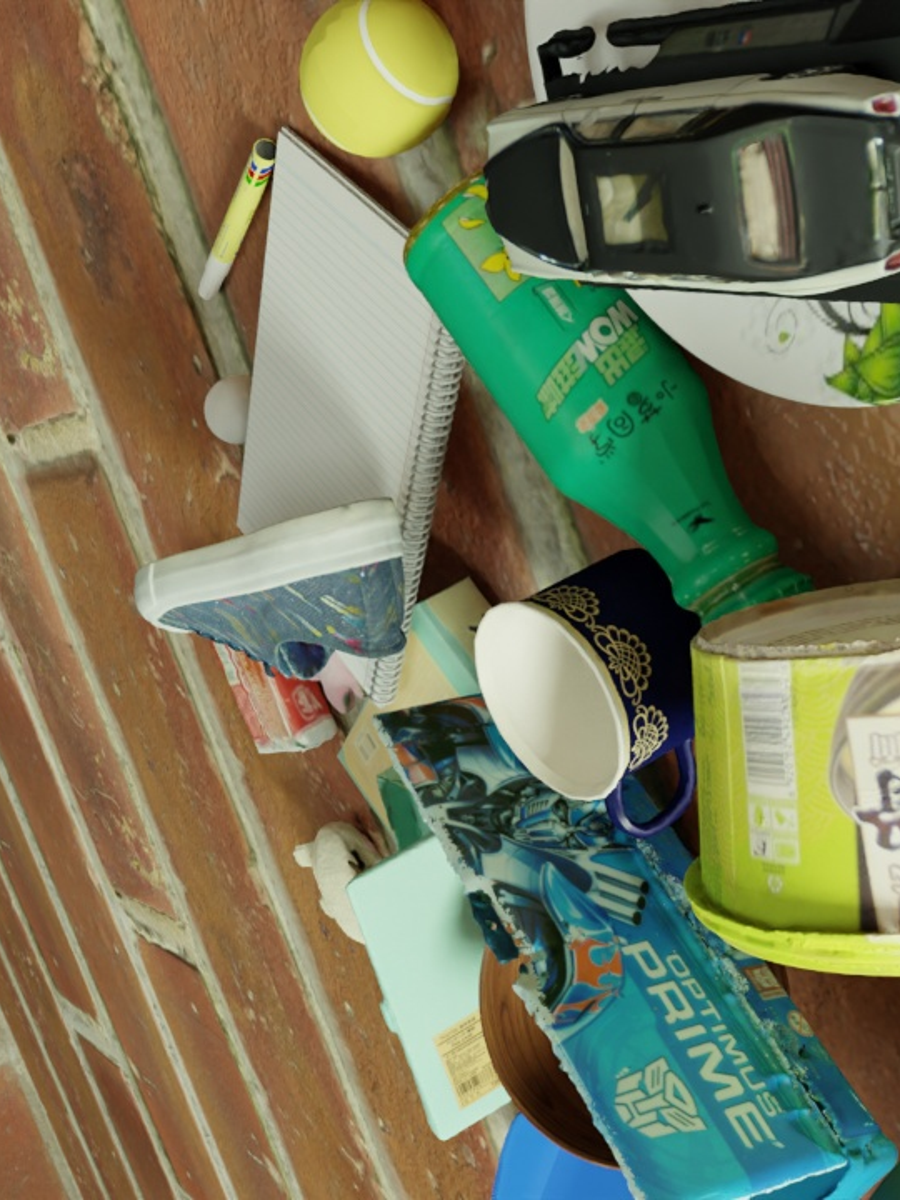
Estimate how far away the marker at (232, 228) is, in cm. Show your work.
Edges: (272, 139), (205, 300)
Real size parallel to the image plane ≈ 9.5 cm
Size in the image = √((272 − 205)² + (300 − 139)²) = 174 px
Focal length ≈ 1530 px
Distance from the camera = focal length × real size ÷ size in the image = 1530 × 9.5 ÷ 174 = 83.5 cm
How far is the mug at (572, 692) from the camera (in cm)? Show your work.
Edges: (634, 548), (634, 836)
Real size parallel to the image plane ≈ 11.8 cm
Size in the image = 836 − 548 = 288 px
Distance from the camera = focal length × real size ÷ size in the image = 1530 × 11.8 ÷ 288 = 62.7 cm
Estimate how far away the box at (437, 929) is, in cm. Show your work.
Edges: (392, 769), (493, 1113)
Real size parallel to the image plane ≈ 19.2 cm
Size in the image = √((493 − 392)² + (1113 − 769)²) = 359 px
Distance from the camera = focal length × real size ÷ size in the image = 1530 × 19.2 ÷ 359 = 81.8 cm
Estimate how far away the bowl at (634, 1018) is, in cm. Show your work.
Edges: (564, 847), (775, 1199)
Real size parallel to the image plane ≈ 19.3 cm
Size in the image = √((775 − 564)² + (1199 − 847)²) = 410 px
Distance from the camera = focal length × real size ÷ size in the image = 1530 × 19.3 ÷ 410 = 72.0 cm
